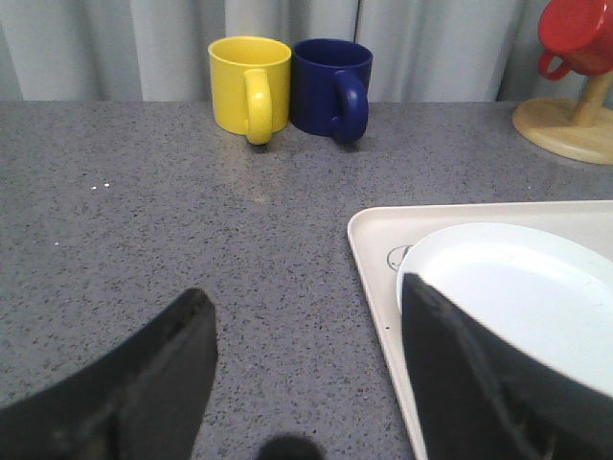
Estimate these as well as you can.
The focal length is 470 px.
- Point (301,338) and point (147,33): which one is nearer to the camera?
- point (301,338)
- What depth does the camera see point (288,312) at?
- ~0.326 m
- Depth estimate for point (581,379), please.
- ~0.293 m
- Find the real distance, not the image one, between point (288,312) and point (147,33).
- ~0.383 m
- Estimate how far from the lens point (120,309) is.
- ~0.322 m
